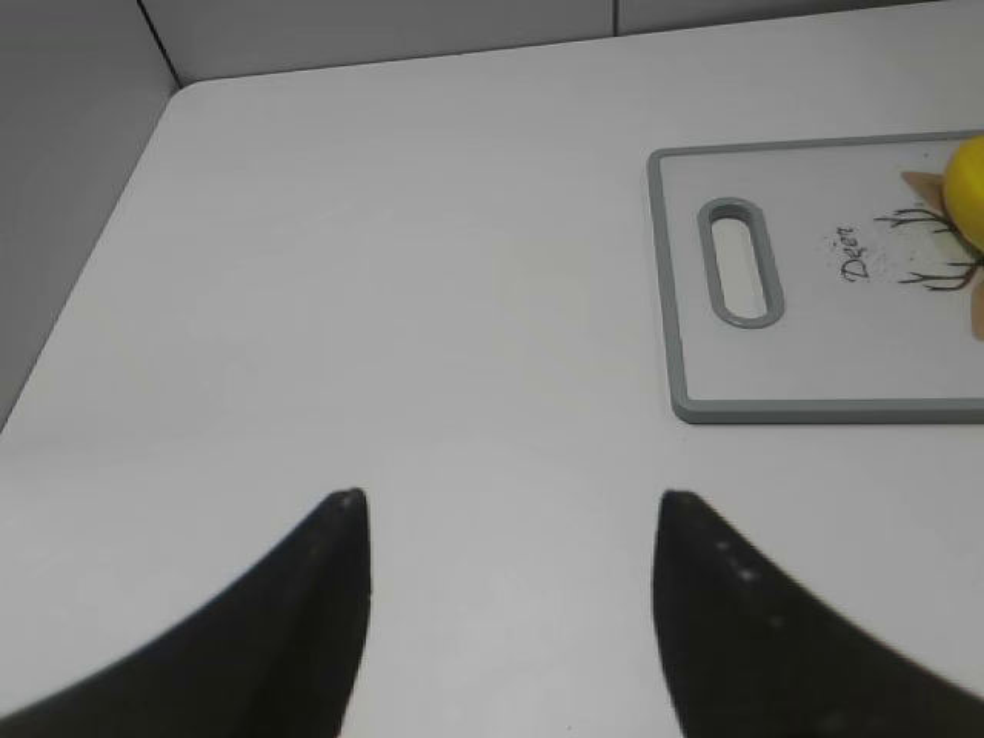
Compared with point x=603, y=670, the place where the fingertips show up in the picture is higher.
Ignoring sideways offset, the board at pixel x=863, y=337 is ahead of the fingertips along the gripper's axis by 28.4cm.
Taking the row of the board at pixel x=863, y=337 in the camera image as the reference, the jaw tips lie below it.
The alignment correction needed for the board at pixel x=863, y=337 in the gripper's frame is 19.3cm to the right and 6.6cm down.
